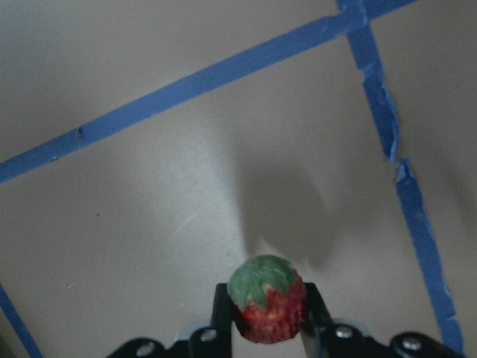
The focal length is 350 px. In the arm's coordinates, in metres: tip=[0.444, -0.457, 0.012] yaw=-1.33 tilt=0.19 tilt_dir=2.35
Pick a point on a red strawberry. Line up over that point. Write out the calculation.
Red strawberry: at (267, 290)
Going straight down, the gripper lands at: (265, 304)
Gap right in the picture ≈ 0.003 m
Gap up in the picture ≈ 0.025 m
Picture right, in the arm's axes = (cos(yaw), sin(yaw)) = (cos(-1.33), sin(-1.33)) = (0.238, -0.971)
Picture up, in the arm's axes = (-sin(yaw), cos(yaw)) = (0.971, 0.238)
Move = gap right · picture right + gap up · picture up = 0.003 · (0.238, -0.971) + 0.025 · (0.971, 0.238) = (0.025, 0.003) m
Target = tip + move = (0.444, -0.457) + (0.025, 0.003) = (0.469, -0.454) m
Distance to move = √(0.025² + 0.003²) = 0.025 m
Lined up to begin with (within 0.02 m)? 0.025 ≥ 0.02, so no
